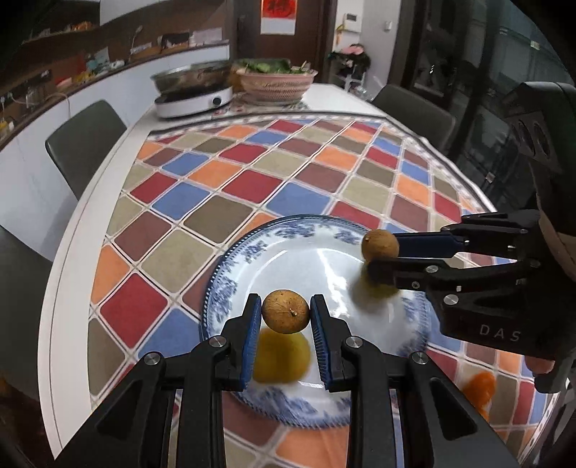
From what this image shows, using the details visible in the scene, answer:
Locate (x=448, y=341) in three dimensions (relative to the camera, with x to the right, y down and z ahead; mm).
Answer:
(178, 105, 178)

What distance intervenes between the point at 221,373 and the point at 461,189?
54.7 cm

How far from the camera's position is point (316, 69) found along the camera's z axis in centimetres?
172.9

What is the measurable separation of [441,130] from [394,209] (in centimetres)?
49.8

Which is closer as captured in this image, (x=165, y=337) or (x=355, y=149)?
(x=165, y=337)

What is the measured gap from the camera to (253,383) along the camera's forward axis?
0.15 m

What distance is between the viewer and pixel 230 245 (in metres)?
0.24

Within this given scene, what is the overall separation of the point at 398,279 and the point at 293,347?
83 millimetres

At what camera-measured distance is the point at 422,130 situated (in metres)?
0.56

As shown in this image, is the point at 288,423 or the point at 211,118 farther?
the point at 211,118

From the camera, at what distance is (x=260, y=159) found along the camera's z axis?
36.0 cm

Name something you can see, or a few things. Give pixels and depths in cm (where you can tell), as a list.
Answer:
- blue-and-white plate (230, 273): 21.0 cm
- yellow fruit (283, 356): 13.5 cm
- orange (478, 388)
- checkered cloth (251, 187): 31.0 cm
- hotpot cooker (194, 94): 47.6 cm
- small brown round fruit (286, 311): 11.8 cm

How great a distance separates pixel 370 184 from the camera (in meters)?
0.34

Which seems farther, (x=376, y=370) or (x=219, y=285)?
(x=219, y=285)

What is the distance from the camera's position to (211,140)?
410 mm

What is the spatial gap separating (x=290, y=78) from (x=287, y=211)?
1.477ft

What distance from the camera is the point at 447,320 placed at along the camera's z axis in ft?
0.25

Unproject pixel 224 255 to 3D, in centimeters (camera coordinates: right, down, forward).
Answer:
(-6.2, 1.0, 21.9)
